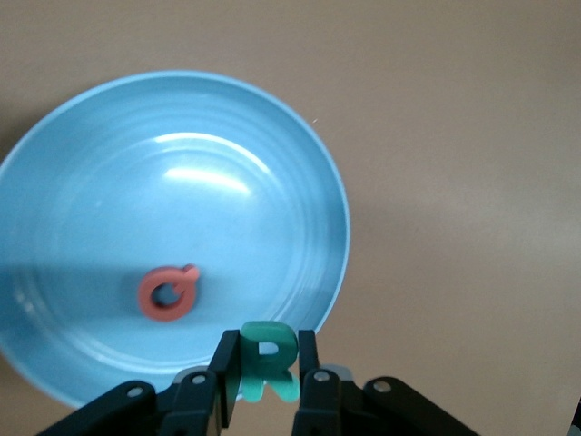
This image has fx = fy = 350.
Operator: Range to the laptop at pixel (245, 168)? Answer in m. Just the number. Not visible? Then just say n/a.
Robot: n/a
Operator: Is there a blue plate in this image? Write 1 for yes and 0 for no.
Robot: 1
